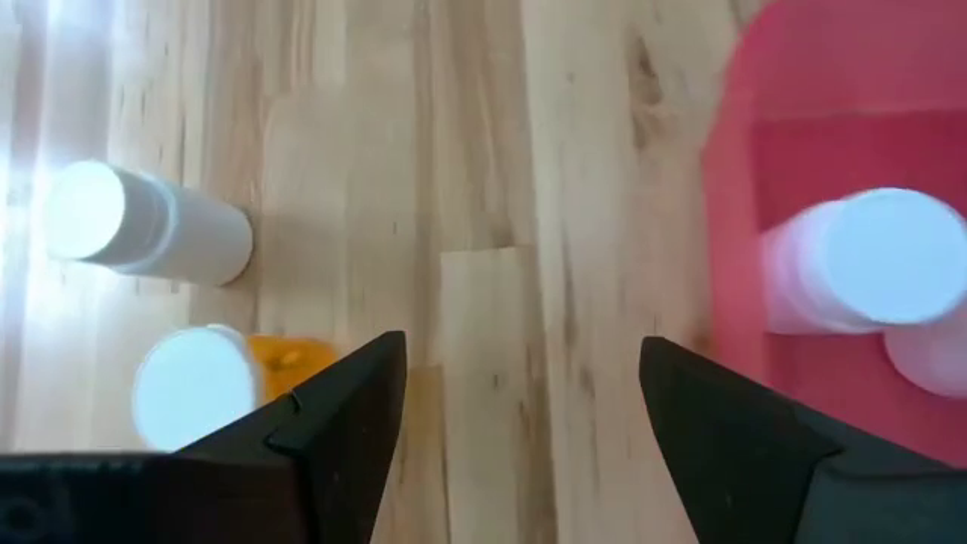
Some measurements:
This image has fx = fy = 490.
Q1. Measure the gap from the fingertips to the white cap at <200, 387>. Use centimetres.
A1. 11.5

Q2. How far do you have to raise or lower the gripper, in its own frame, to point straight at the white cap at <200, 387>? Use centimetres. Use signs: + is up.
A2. -3.2

